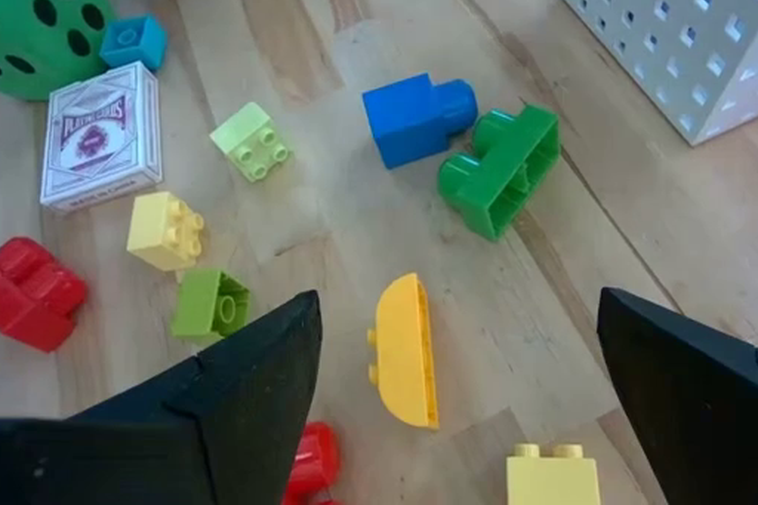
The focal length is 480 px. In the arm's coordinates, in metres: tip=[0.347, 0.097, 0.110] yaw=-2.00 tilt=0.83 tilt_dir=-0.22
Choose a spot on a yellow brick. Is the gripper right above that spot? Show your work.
Yellow brick: pixel (401, 348)
Going straight down, the gripper lands at: (511, 392)
Gap right in the picture ≈ -0.042 m
Gap up in the picture ≈ 0.014 m
Picture right, in the arm's axes = (cos(yaw), sin(yaw)) = (cos(-2.00), sin(-2.00)) = (-0.416, -0.909)
Picture up, in the arm's axes = (-sin(yaw), cos(yaw)) = (0.909, -0.416)
Move = gap right × picture right + gap up × picture up = -0.042 × (-0.416, -0.909) + 0.014 × (0.909, -0.416) = (0.030, 0.032) m
New position = tip + move = (0.347, 0.097) + (0.030, 0.032) = (0.377, 0.129) m
Length of the move = √(0.030² + 0.032²) = 0.044 m
Lined up (within 0.02 m)? 0.044 ≥ 0.02, so no
